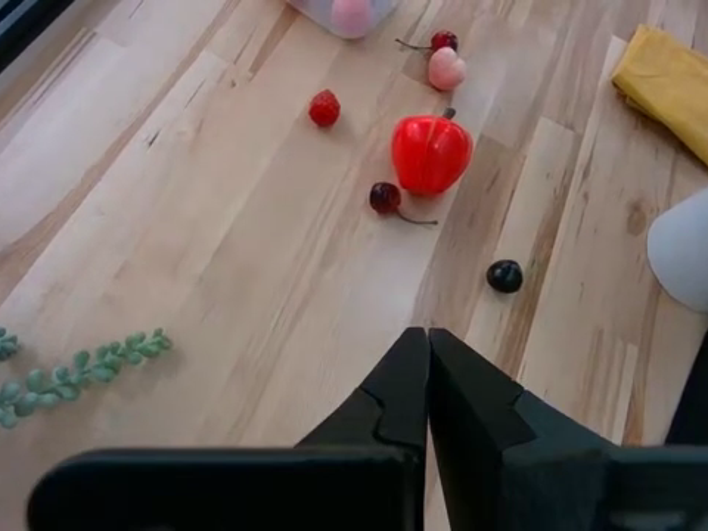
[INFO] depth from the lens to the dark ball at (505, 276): 33.0 centimetres
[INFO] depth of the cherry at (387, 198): 33.6 centimetres
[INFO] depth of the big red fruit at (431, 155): 32.3 centimetres
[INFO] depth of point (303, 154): 35.7 centimetres
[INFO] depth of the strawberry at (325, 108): 35.2 centimetres
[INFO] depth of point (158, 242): 31.7 centimetres
